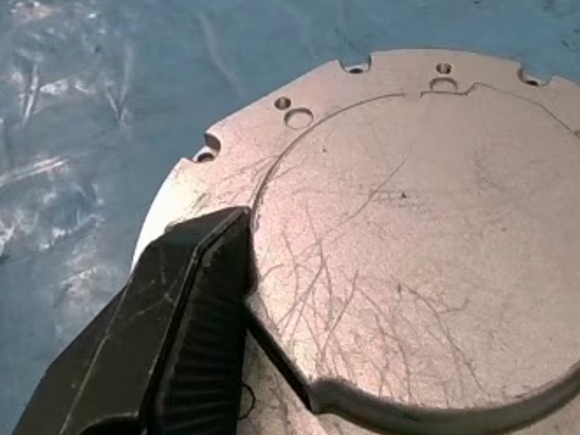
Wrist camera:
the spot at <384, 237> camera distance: 3.8 inches
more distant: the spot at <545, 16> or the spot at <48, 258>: The spot at <545, 16>
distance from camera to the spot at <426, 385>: 3.3 inches
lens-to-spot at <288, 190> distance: 4.2 inches
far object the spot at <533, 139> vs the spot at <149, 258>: The spot at <533, 139>
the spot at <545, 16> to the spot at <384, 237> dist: 6.2 inches
